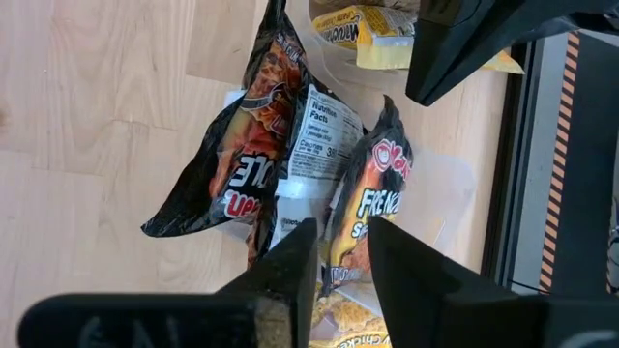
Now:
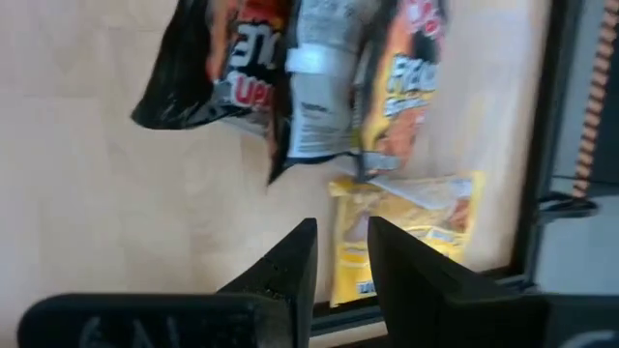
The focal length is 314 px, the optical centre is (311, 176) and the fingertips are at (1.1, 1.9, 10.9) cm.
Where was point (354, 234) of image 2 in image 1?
[315, 334]
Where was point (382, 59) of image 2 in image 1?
[355, 190]
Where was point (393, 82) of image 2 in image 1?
[362, 210]
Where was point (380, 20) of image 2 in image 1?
[356, 157]
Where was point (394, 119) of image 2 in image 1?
[360, 239]
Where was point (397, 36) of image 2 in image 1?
[368, 173]
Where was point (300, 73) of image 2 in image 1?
[284, 197]
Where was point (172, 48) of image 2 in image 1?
[188, 178]
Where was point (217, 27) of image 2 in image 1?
[224, 157]
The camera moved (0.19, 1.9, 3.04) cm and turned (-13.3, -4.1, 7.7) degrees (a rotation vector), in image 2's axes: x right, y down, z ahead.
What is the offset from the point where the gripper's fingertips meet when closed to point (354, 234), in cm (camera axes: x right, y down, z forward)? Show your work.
Same point in image 1: (315, 334)
Lens distortion: small, but the parallax is too slight for a reliable depth
Estimated depth ≈ 26.0 cm
Right of the camera = (x - centre x) * depth / focal length = (354 - 311) * 26.0 / 314 = 3.6 cm
Down from the camera = (y - centre y) * depth / focal length = (234 - 176) * 26.0 / 314 = 4.8 cm
From the fingertips = (right, down, depth) - fingertips = (3.6, 4.8, 26.0) - (1.1, 1.9, 10.9) = (2.5, 2.9, 15.1) cm
Is that point where the fingertips would close? no
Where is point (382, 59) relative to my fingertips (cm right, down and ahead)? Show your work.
Same point in image 1: (355, 190)
Lens distortion: small
Without the rotation = (355, 190) rotated by (13.3, 4.1, -7.7) degrees = (376, 108)
Shift in y = 108 - 59 = 49 px
Pixels from centre = 108 - 176 = -68 px
Depth = (focal length * move down - pixels from centre * move ahead) / shift = (314 * 1.9 - (-68) * 3.04) / 49 = (596.6 - (-206.72)) / 49 = 803.32 / 49 = 16.4 cm
Right of the camera = (x - centre x) * depth / focal length = (382 - 311) * 16.4 / 314 = 3.7 cm
Down from the camera = (y - centre y) * depth / focal length = (59 - 176) * 16.4 / 314 = -6.1 cm
From the fingertips = (right, down, depth) - fingertips = (3.7, -6.1, 16.4) - (1.1, 1.9, 10.9) = (2.6, -8.0, 5.5) cm
Is that point where the fingertips would close? no
